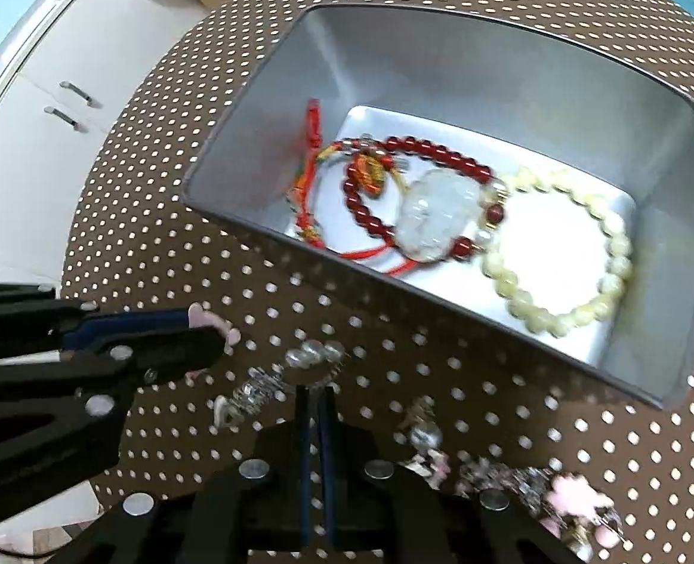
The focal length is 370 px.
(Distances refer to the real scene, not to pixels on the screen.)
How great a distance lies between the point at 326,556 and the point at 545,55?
19.6cm

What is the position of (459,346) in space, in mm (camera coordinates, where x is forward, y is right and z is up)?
(124, 40, -22)

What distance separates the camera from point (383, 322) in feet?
0.456

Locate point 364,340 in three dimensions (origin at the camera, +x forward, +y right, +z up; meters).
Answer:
(0.139, 0.007, -0.022)

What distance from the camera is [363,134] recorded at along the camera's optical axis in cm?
16.3

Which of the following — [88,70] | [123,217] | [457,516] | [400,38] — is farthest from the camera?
[88,70]

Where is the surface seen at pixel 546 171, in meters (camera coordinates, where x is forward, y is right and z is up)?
(0.132, 0.083, 0.046)

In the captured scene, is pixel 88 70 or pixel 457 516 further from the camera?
pixel 88 70

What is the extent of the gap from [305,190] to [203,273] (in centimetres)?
6.5

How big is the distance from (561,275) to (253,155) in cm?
12.1

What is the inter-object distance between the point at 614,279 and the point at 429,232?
0.245 ft

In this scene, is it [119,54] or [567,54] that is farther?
[119,54]

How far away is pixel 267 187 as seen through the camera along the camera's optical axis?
0.140 metres

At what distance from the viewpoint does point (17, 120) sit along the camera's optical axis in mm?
474

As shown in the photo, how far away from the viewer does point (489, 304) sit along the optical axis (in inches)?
5.00

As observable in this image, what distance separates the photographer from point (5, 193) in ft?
1.625

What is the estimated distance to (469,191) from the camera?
0.131m

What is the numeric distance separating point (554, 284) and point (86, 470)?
0.154 m

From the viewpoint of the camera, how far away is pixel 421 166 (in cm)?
15.0

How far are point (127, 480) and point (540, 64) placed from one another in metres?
0.260

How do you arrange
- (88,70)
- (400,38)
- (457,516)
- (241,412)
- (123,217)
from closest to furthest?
(457,516) → (400,38) → (241,412) → (123,217) → (88,70)

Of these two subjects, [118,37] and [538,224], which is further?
[118,37]

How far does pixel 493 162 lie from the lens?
14.2cm
